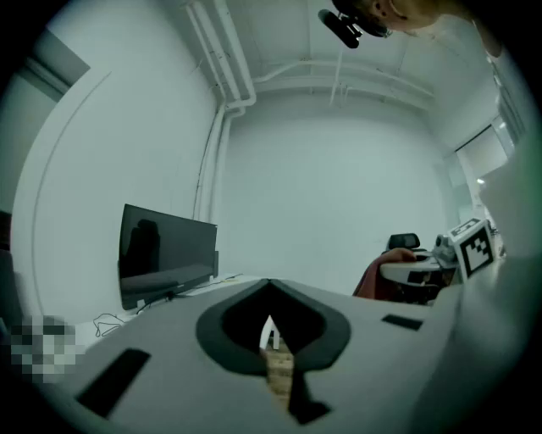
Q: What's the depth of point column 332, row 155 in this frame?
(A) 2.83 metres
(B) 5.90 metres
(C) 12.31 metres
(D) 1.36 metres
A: (D)
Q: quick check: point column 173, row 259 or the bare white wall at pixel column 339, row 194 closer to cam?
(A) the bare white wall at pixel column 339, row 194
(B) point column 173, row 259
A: (B)
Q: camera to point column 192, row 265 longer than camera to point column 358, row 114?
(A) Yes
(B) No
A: (B)
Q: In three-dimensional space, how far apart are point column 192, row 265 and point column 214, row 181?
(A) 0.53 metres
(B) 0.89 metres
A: (B)
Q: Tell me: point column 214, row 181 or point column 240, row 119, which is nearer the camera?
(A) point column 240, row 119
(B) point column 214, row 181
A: (B)
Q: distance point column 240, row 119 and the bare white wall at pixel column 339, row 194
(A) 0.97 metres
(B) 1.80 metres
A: (B)
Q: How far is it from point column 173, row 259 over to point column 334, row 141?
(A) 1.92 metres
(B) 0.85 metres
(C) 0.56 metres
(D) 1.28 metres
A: (A)
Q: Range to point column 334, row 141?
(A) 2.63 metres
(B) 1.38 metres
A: (B)
